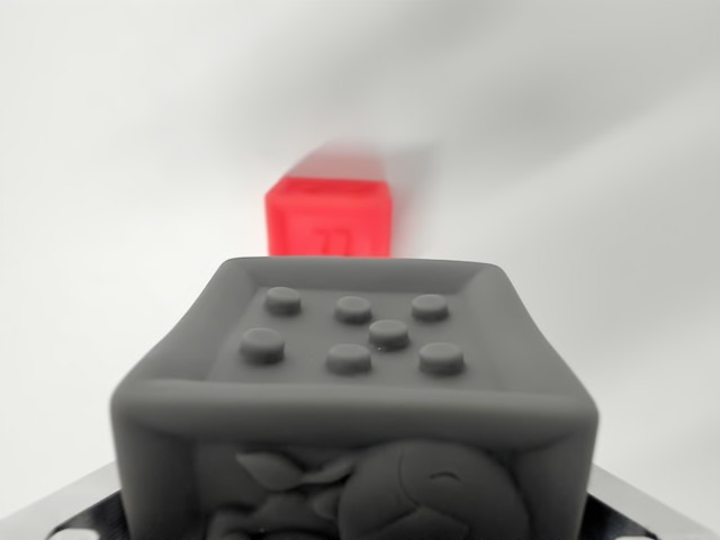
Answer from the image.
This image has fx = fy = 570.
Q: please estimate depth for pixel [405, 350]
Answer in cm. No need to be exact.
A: 8 centimeters
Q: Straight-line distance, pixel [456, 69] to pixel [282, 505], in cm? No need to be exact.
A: 24 centimeters
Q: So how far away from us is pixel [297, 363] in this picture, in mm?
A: 78 millimeters
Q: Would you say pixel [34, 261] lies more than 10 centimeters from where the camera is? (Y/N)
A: Y
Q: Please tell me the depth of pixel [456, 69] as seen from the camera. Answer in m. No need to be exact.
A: 0.27 meters
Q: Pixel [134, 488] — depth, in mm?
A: 73 millimeters
